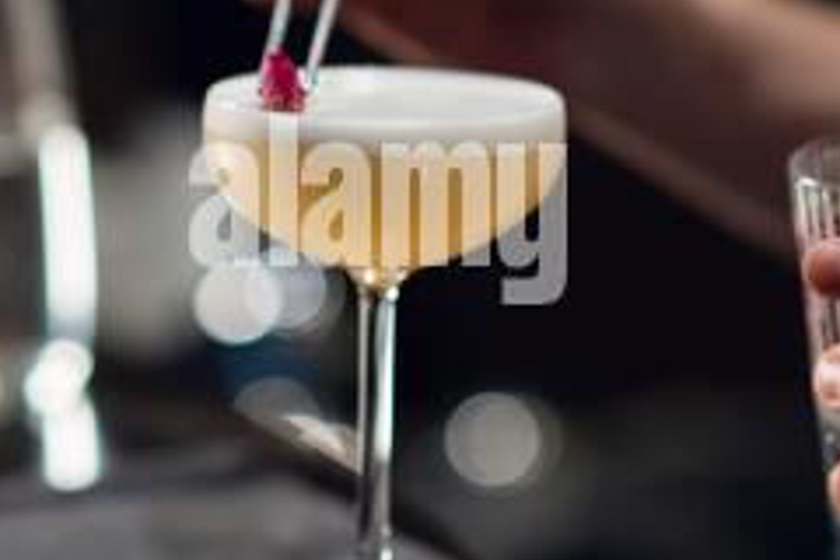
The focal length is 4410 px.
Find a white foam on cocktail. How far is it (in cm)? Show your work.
Location: (393, 110)
Edges: (204, 110), (561, 110)
Size in pixels = 561 - 204 = 357 px
Physical size ≈ 9.3 cm
Depth = focal length * physical size / size in pixels = 4410 * 9.3 / 357 = 114.9 cm
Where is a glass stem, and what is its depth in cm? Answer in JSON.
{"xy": [376, 428], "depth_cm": 116.5}
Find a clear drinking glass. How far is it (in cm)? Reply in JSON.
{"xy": [379, 250], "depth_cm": 115.8}
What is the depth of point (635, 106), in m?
1.46
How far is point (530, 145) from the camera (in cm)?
113.8
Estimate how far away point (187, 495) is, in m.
1.33
